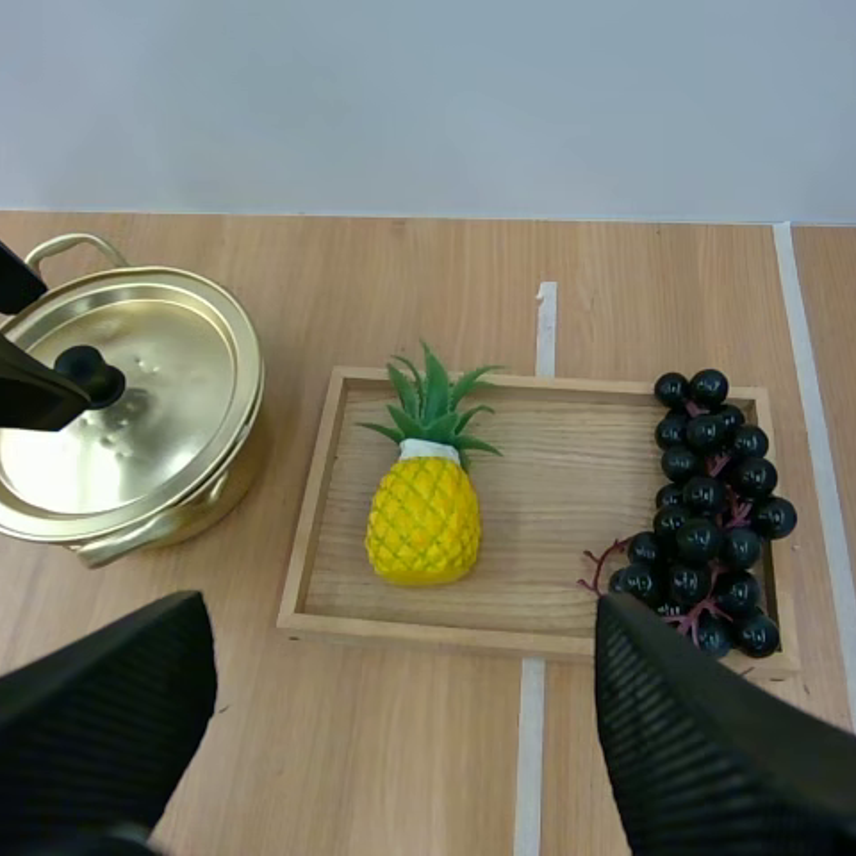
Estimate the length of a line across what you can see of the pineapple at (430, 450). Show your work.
Real span ≈ 12.3 cm
Opposite edges: (427, 346), (434, 583)
Span in pixels = √((434 − 427)² + (583 − 346)²) = 237 px
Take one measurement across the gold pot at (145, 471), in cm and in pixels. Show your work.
Real span ≈ 16.5 cm
Opposite edges: (54, 543), (187, 273)
Span in pixels = √((187 − 54)² + (543 − 273)²) = 301 px
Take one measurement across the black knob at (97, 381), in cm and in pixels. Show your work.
Real span ≈ 3.3 cm
Opposite edges: (68, 349), (115, 400)
Span in pixels = √((115 − 68)² + (400 − 349)²) = 69 px
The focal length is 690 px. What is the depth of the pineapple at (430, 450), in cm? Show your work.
Depth = focal length × real span / span in pixels = 690 × 12.3 / 237 = 35.8 cm
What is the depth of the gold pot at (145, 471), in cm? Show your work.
Depth = focal length × real span / span in pixels = 690 × 16.5 / 301 = 37.8 cm
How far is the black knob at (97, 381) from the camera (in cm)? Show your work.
Depth = focal length × real span / span in pixels = 690 × 3.3 / 69 = 33.0 cm
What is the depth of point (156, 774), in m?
0.10
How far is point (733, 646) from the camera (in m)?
0.33
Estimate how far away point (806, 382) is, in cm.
43.1
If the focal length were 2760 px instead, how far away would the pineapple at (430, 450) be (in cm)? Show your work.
Depth = focal length × real span / span in pixels = 2760 × 12.3 / 237 = 143.2 cm
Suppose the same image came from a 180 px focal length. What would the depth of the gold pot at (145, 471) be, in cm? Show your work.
Depth = focal length × real span / span in pixels = 180 × 16.5 / 301 = 9.9 cm
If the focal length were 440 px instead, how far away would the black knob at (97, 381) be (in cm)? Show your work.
Depth = focal length × real span / span in pixels = 440 × 3.3 / 69 = 21.0 cm
